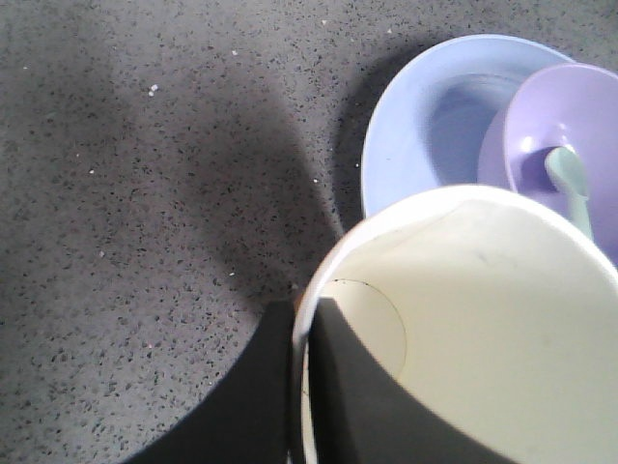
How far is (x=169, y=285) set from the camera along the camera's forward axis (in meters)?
0.244

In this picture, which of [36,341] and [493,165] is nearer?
[36,341]

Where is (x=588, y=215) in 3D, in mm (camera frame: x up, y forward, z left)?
(-3, 310, -188)

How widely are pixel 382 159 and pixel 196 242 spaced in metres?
0.114

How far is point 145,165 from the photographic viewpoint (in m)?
0.258

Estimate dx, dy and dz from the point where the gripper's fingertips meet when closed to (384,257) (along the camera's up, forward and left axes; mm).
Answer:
(13, 47, -31)

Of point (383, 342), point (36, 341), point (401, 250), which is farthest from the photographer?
point (36, 341)

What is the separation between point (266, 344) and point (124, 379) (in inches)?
6.47

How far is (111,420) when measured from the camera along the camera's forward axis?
0.221 metres

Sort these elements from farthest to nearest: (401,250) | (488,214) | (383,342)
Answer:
(383,342) > (401,250) > (488,214)

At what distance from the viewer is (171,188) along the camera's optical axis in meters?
0.258

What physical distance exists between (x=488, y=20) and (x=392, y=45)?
86mm

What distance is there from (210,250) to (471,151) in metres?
0.174

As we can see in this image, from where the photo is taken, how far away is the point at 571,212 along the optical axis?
0.971 feet

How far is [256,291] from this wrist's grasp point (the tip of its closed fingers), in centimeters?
13.6

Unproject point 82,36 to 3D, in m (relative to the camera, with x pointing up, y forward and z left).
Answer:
(0.097, 0.269, 0.120)

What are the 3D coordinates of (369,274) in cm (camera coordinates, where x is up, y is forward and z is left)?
(-2.5, 18.2, -2.8)

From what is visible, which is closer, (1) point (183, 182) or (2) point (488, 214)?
(2) point (488, 214)

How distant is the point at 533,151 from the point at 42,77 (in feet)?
0.965

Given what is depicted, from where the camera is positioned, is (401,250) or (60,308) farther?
(60,308)

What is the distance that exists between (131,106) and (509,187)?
205mm

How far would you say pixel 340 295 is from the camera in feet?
0.615

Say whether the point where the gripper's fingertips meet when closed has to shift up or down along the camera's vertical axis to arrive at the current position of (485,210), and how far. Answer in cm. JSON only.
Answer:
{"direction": "up", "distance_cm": 3.0}

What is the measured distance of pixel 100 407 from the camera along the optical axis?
0.728ft

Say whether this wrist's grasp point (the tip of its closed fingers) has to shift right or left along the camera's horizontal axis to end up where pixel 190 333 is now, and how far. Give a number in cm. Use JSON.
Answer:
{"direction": "left", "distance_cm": 5.4}

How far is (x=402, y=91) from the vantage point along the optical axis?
28.2 centimetres

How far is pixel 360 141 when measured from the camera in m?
0.295
